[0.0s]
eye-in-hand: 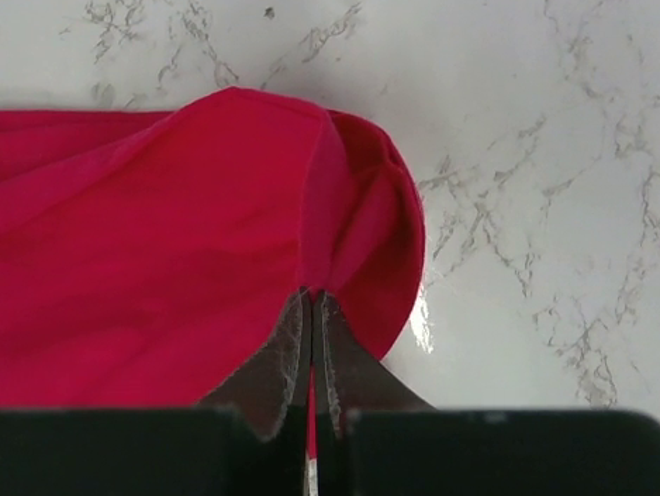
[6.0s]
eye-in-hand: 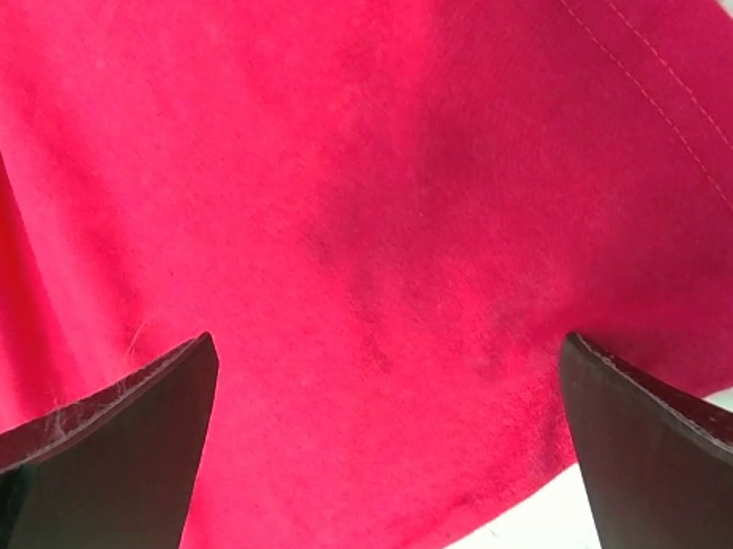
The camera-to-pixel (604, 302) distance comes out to 0.14 metres.
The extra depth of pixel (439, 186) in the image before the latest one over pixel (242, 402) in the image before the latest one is 0.21 metres.
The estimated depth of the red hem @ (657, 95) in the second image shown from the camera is 0.12 metres.
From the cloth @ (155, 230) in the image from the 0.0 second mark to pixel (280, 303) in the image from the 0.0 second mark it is 0.07 metres.
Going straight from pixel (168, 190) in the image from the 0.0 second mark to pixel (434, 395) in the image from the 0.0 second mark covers 0.18 metres.
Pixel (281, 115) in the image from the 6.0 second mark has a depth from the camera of 0.17 metres.
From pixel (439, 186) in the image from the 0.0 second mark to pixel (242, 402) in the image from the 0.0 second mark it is 0.23 metres.
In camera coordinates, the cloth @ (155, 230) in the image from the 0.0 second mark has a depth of 0.27 metres.
